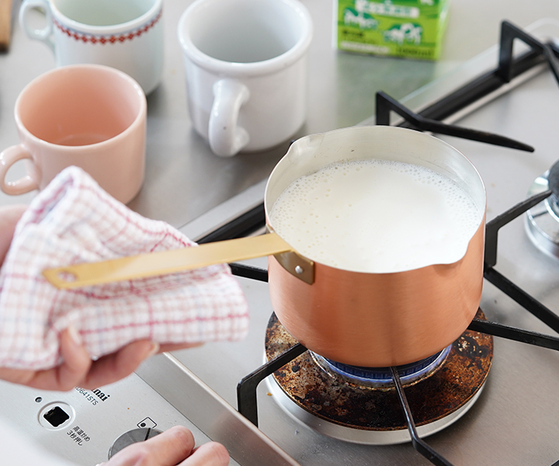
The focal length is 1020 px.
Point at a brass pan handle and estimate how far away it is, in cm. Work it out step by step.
Position in the image: (166, 261)
Opposite edges: (47, 279), (285, 242)
Size in pixels = √((285 − 47)² + (279 − 242)²) = 241 px
Real size ≈ 13.6 cm
Depth = focal length × real size / size in pixels = 1020 × 13.6 / 241 = 57.6 cm
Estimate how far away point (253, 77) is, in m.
0.85
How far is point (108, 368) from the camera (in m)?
0.62
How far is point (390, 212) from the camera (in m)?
0.70
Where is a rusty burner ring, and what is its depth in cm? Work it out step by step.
Position in the image: (380, 401)
Opposite edges: (272, 393), (481, 388)
Size in pixels = √((481 − 272)² + (393 − 388)²) = 209 px
Real size ≈ 14.7 cm
Depth = focal length × real size / size in pixels = 1020 × 14.7 / 209 = 71.7 cm
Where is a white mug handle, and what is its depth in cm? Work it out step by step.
Position in the image: (227, 118)
Opposite edges: (225, 156), (230, 79)
Size in pixels = √((230 − 225)² + (156 − 79)²) = 77 px
Real size ≈ 6.4 cm
Depth = focal length × real size / size in pixels = 1020 × 6.4 / 77 = 84.8 cm
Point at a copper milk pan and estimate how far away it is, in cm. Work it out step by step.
Position in the image: (346, 293)
Opposite edges: (45, 272), (480, 262)
Size in pixels = √((480 − 45)² + (272 − 262)²) = 435 px
Real size ≈ 27.2 cm
Depth = focal length × real size / size in pixels = 1020 × 27.2 / 435 = 63.8 cm
